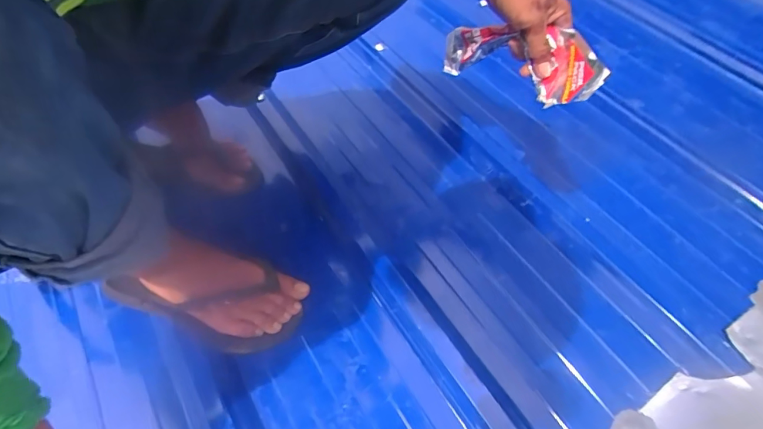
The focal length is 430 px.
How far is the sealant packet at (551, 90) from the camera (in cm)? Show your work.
Endpoints: (443, 70), (610, 71)
Actual span ≈ 19.9 cm
Span in the image = √((610 - 443)² + (71 - 70)²) = 167 px
Distance = focal length × actual span / span in the image = 430 × 19.9 / 167 = 51.2 cm
